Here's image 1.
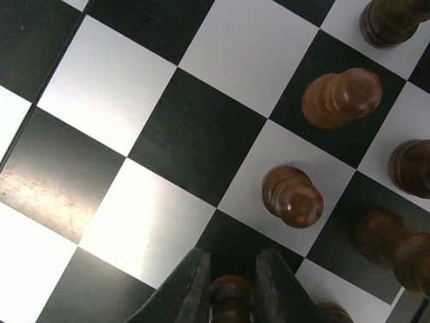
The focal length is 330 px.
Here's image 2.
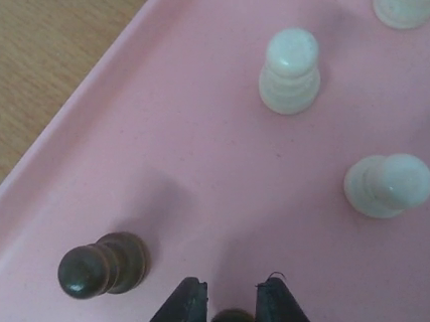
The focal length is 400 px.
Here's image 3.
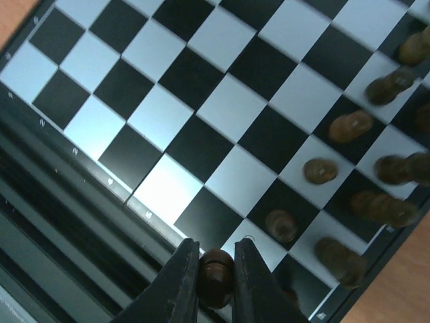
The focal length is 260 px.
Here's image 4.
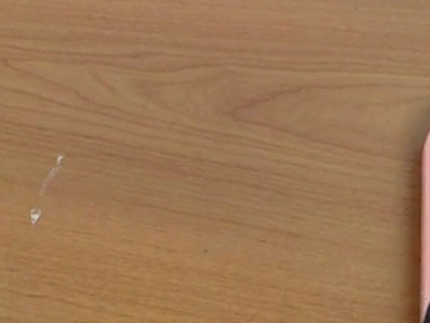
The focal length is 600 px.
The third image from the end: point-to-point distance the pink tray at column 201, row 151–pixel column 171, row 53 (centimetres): 3
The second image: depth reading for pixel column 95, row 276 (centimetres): 8
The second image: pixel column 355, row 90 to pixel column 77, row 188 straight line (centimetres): 8
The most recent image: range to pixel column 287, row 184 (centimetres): 31
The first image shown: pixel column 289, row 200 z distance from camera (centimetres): 8
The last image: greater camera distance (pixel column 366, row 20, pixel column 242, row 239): pixel column 366, row 20
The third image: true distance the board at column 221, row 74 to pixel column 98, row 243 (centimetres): 14
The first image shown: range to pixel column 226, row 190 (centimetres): 10
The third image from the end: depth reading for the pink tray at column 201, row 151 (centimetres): 11
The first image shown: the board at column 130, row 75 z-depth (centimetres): 10
